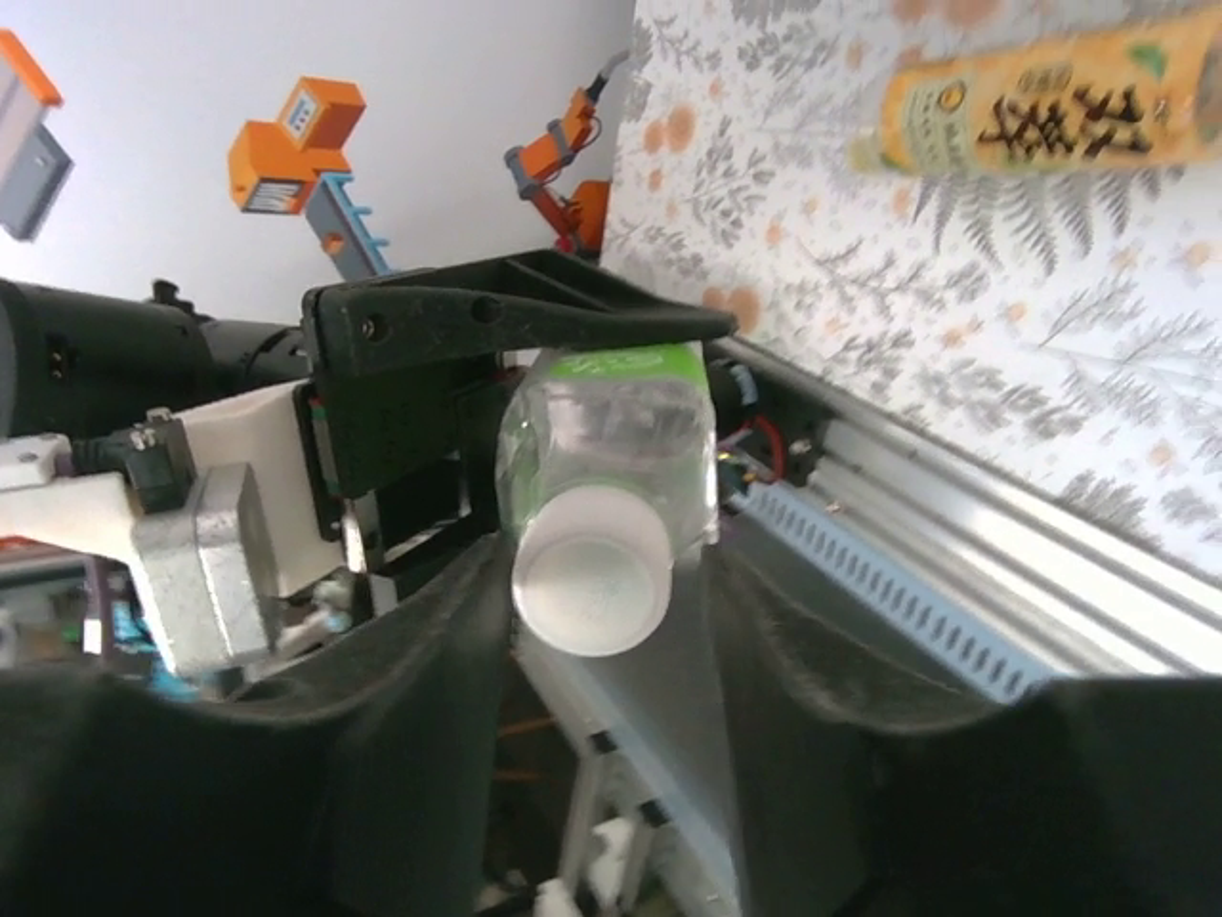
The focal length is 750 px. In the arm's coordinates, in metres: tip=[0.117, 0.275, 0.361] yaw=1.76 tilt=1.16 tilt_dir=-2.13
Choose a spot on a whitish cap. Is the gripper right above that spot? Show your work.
Whitish cap: pixel (592, 583)
Where the gripper would land: (606, 552)
Offset right in the picture ≈ 0.002 m
Offset up in the picture ≈ -0.004 m
Picture right, in the arm's axes = (cos(yaw), sin(yaw)) = (cos(1.76), sin(1.76)) = (-0.188, 0.982)
Picture up, in the arm's axes = (-sin(yaw), cos(yaw)) = (-0.982, -0.188)
Move = offset right · picture right + offset up · picture up = 0.002 · (-0.188, 0.982) + (-0.004) · (-0.982, -0.188) = (0.004, 0.003) m
New position = tip + move = (0.117, 0.275) + (0.004, 0.003) = (0.121, 0.278) m
Length of the move = √(0.004² + 0.003²) = 0.005 m
Lined up (within 0.02 m)? 0.005 < 0.02, so yes
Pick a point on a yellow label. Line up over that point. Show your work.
Yellow label: pixel (1032, 115)
Where the gripper would land: (606, 552)
Offset right in the picture ≈ -0.097 m (as if seen from straight overhead; perspective puts the point's pixel right of the landing spot)
Offset up in the picture ≈ 0.138 m
Picture right, in the arm's axes = (cos(yaw), sin(yaw)) = (cos(1.76), sin(1.76)) = (-0.188, 0.982)
Picture up, in the arm's axes = (-sin(yaw), cos(yaw)) = (-0.982, -0.188)
Move = offset right · picture right + offset up · picture up = -0.097 · (-0.188, 0.982) + 0.138 · (-0.982, -0.188) = (-0.117, -0.121) m
New position = tip + move = (0.117, 0.275) + (-0.117, -0.121) = (0.000, 0.154) m
Length of the move = √((-0.117)² + (-0.121)²) = 0.168 m
Lined up to begin with (within 0.02 m)? 0.168 ≥ 0.02, so no
